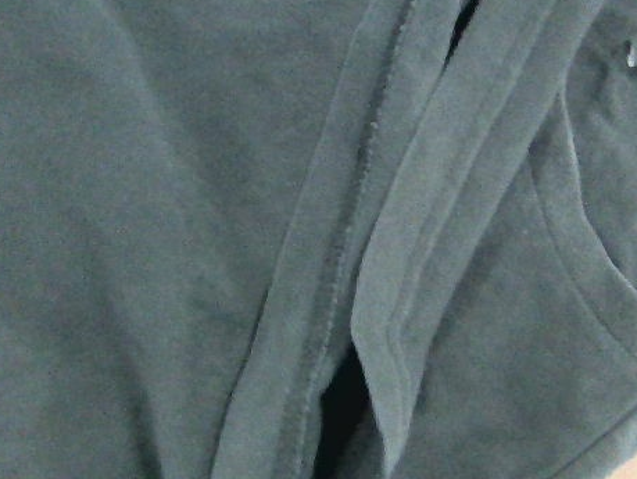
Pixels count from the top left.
checking depth order, the spot at 286,451 or the spot at 622,181 nearer the camera? spot at 286,451
If you measured straight from the spot at 286,451 to the spot at 469,70 with a ruler, what would you get (metres)? Leave out the unit. 0.127
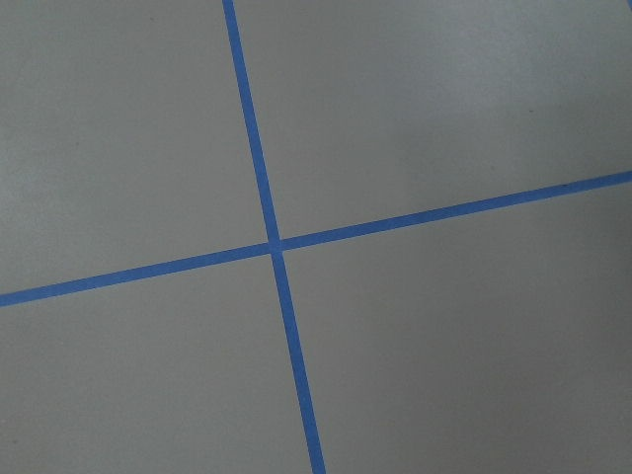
If you measured straight from the spot at 326,303 to the spot at 582,246 with a ruler, what would you get (metres)? Leave out the unit. 0.231
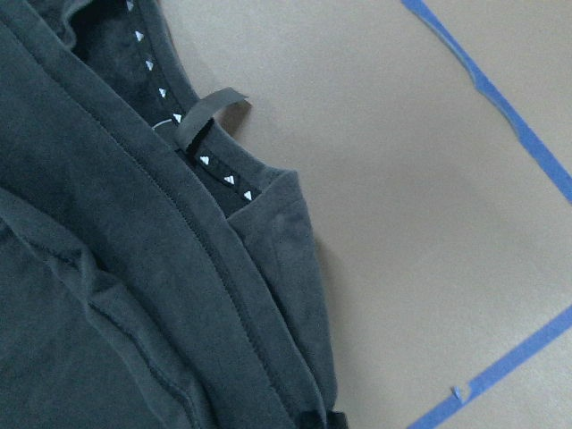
If you measured straight from the spot at 509,347 to the spot at 323,166 with a ruler, what would you get (metres)? Leave out the unit. 0.156
